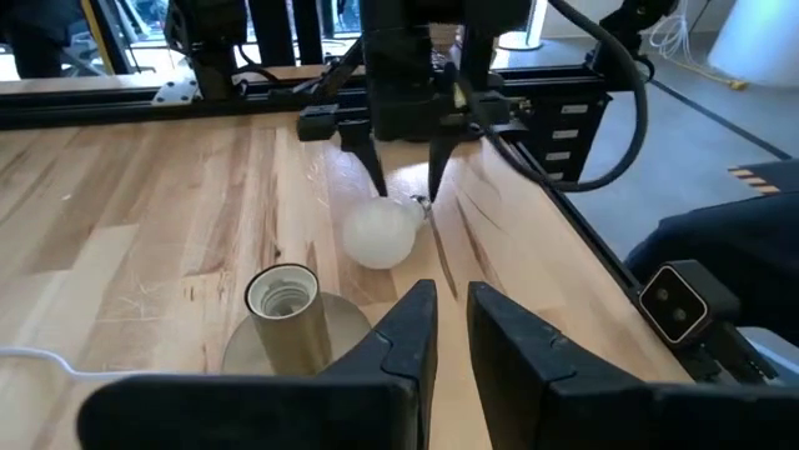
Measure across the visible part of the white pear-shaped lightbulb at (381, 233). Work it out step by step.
Physical size ≈ 6.1 cm
Opposite edges: (342, 233), (415, 233)
Apparent size = 415 - 342 = 73 px
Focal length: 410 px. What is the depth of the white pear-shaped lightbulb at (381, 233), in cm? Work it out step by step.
Distance from the camera = focal length · physical size / apparent size = 410 · 6.1 / 73 = 34.3 cm
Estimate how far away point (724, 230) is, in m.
0.507
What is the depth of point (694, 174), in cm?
183.8
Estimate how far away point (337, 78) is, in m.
0.544
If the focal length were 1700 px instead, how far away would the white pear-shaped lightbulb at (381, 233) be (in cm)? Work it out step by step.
Distance from the camera = focal length · physical size / apparent size = 1700 · 6.1 / 73 = 142.1 cm
